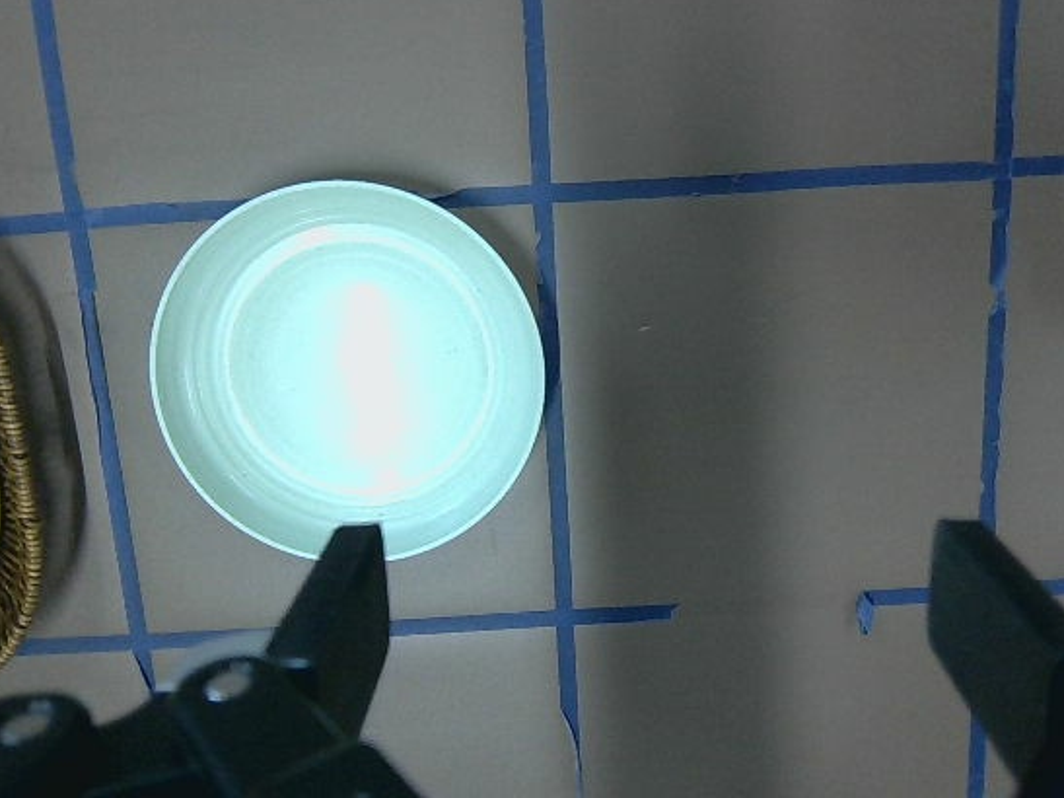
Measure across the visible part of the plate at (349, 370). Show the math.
Physical span ≈ 19.8 cm
Edge pixels: (150, 369), (543, 369)
Span in pixels = 543 - 150 = 393 px
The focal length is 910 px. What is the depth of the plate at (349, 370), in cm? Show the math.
Distance = focal length × physical span / span in pixels = 910 × 19.8 / 393 = 45.8 cm
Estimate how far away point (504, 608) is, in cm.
51.2
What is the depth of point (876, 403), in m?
0.495
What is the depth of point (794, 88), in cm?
46.0
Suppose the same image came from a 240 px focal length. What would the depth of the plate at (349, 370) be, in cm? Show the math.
Distance = focal length × physical span / span in pixels = 240 × 19.8 / 393 = 12.1 cm
